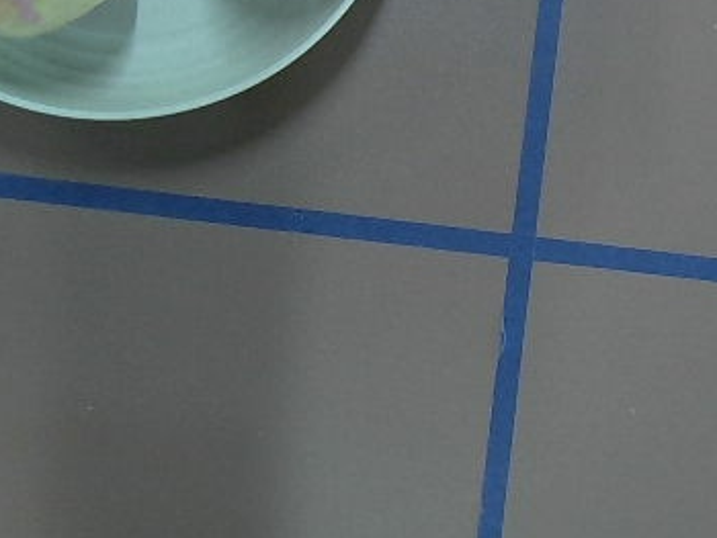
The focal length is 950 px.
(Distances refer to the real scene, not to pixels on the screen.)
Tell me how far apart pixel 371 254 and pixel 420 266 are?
21 mm

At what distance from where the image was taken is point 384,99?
399 millimetres

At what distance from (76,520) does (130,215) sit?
126mm

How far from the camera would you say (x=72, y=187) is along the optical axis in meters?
0.397

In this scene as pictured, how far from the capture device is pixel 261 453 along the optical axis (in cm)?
39.7

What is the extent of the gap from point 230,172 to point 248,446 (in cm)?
11.4

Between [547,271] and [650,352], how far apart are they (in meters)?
0.057

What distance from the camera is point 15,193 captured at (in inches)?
15.62

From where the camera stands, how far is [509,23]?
1.310 ft

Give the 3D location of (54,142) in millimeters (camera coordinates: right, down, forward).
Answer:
(-124, -52, 398)

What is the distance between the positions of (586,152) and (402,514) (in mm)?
172

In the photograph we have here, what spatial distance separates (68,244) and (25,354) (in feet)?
0.157

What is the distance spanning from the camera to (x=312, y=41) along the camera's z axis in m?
0.371

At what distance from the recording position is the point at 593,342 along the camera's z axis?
39.8 cm

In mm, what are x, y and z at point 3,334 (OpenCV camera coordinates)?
(-143, 26, 397)

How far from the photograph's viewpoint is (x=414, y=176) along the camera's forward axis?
0.398 meters

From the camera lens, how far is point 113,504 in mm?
396

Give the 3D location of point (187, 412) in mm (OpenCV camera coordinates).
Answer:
(-70, 59, 397)
